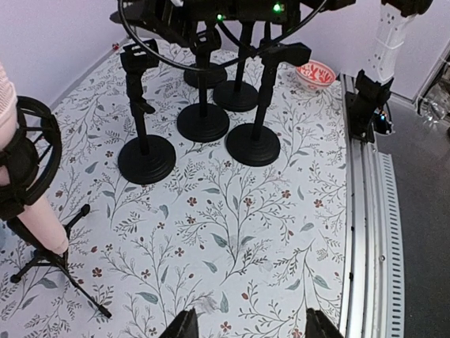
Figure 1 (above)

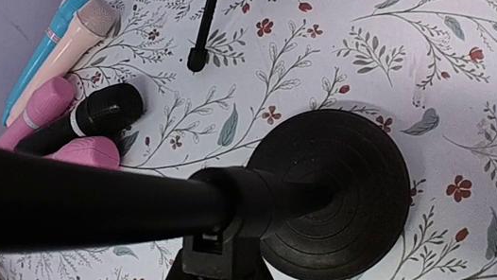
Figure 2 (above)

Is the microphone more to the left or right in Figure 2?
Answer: Left.
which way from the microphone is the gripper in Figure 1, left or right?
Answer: Right.
